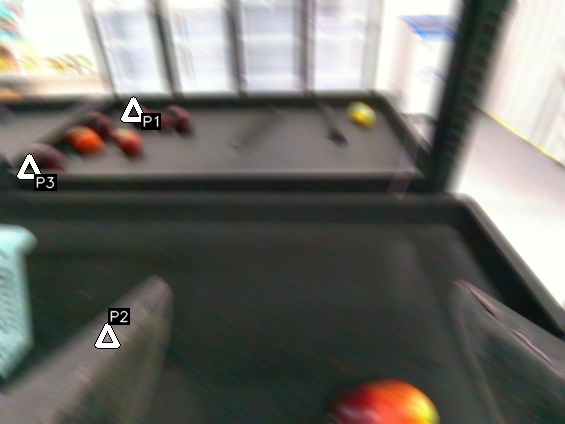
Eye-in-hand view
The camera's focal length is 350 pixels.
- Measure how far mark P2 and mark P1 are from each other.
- Approx. 128.1 cm
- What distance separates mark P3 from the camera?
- Approx. 94.3 cm
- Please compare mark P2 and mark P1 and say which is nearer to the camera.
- Mark P2
